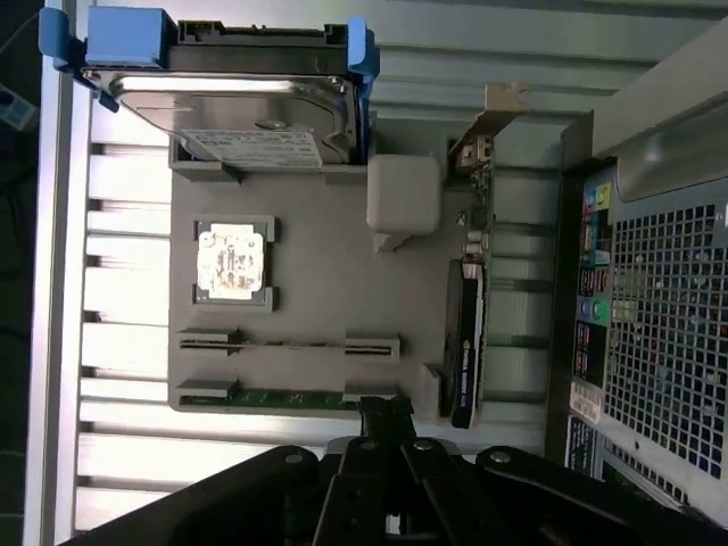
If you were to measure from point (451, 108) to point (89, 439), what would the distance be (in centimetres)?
34.9

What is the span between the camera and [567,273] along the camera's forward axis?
0.297 meters

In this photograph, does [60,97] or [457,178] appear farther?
[60,97]

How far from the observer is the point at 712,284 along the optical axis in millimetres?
183

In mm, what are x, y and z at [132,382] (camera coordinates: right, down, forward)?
(-164, 74, 317)

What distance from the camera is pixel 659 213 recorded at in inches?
8.62

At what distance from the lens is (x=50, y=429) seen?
0.316 m

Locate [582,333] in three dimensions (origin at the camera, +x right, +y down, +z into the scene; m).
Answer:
(0.142, 0.036, 0.287)

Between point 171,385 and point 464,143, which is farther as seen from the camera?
point 171,385

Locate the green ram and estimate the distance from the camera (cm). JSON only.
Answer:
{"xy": [284, 399], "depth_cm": 29.1}

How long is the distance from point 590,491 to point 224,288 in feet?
0.814

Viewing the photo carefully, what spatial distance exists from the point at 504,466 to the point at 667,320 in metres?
0.158

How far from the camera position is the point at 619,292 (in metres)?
0.249

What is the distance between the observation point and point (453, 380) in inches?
9.58

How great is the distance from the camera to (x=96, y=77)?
0.163m

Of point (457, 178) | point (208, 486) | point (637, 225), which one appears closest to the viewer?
point (208, 486)

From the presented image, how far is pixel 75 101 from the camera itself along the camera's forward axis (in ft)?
1.029

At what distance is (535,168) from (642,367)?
0.500 feet

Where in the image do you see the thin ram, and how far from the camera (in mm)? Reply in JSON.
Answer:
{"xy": [290, 342], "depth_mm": 306}
